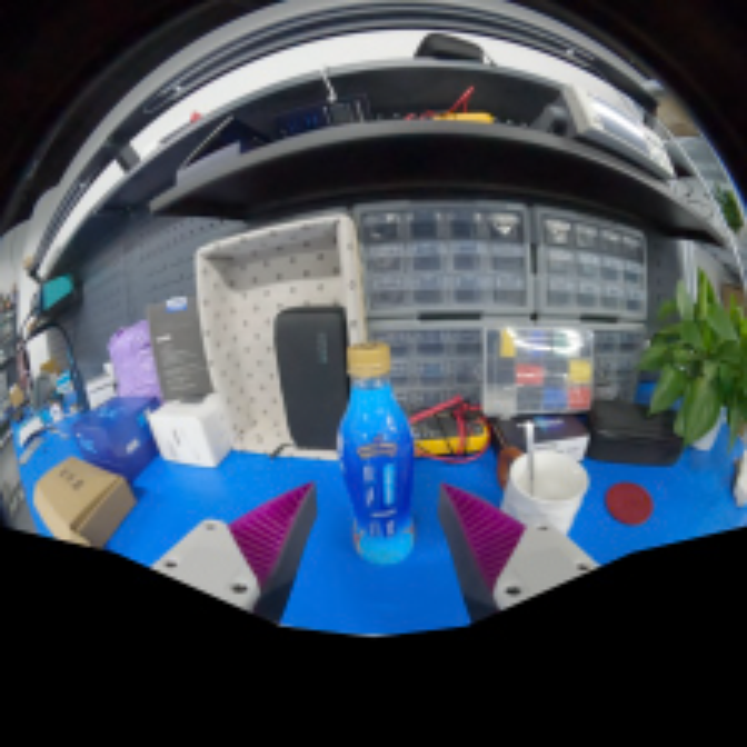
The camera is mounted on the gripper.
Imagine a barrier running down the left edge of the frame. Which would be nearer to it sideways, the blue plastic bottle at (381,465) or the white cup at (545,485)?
the blue plastic bottle
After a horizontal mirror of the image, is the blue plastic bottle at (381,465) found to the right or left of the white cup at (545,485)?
right
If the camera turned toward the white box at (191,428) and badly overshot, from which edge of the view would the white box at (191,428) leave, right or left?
right
